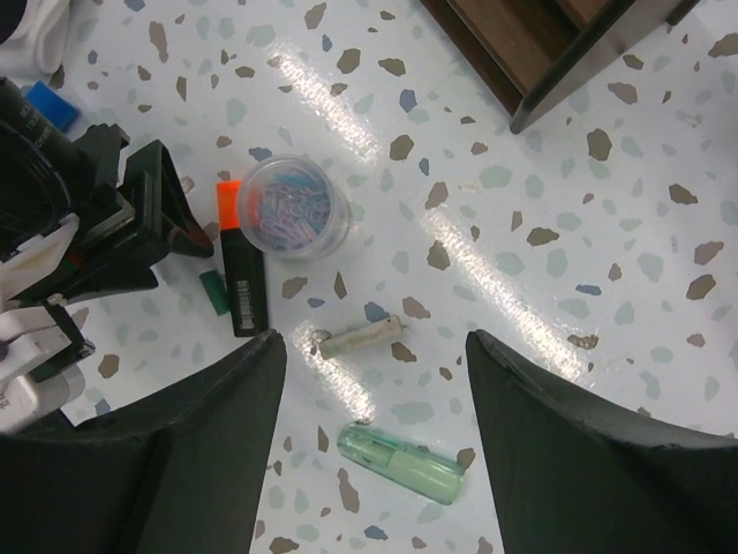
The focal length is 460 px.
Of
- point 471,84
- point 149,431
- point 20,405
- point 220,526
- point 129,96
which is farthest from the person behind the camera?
point 129,96

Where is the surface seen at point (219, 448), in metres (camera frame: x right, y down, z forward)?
(-0.032, 0.033, 0.092)

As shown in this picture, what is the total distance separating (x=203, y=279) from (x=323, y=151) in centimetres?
12.1

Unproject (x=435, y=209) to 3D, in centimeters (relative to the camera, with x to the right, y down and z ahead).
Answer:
(3.8, -5.0, 30.6)

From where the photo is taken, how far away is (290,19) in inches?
12.42

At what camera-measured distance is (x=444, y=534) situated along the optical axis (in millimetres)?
303

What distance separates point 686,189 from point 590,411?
0.916 feet

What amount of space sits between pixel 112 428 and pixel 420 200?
0.260 metres

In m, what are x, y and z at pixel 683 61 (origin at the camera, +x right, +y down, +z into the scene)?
(0.199, -0.145, 0.292)

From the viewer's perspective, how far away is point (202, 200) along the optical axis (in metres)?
0.320

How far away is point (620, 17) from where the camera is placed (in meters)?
0.198

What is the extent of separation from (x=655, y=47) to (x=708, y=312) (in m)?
0.176

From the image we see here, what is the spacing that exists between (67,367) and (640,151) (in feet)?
1.102

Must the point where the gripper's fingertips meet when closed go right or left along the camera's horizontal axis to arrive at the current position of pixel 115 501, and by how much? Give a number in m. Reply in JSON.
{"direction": "left", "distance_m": 0.032}

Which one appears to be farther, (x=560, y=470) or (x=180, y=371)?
(x=180, y=371)

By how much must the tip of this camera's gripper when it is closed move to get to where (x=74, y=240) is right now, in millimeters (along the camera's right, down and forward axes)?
(-130, -37, 45)

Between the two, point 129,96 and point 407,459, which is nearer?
point 407,459

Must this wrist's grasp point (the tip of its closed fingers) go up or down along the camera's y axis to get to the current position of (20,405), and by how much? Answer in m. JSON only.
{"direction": "down", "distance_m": 0.024}

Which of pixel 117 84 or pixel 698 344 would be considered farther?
pixel 117 84

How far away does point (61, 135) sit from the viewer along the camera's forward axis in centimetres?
19.7

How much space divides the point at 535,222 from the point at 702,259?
10.9cm

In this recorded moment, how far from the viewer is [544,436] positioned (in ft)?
0.265

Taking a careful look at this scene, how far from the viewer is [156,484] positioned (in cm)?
6.6

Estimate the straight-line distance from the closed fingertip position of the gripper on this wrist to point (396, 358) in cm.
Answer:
16.2

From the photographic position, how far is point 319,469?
311 mm

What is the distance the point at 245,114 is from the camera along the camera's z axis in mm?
318

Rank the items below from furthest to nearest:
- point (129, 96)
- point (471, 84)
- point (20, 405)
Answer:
point (129, 96), point (471, 84), point (20, 405)
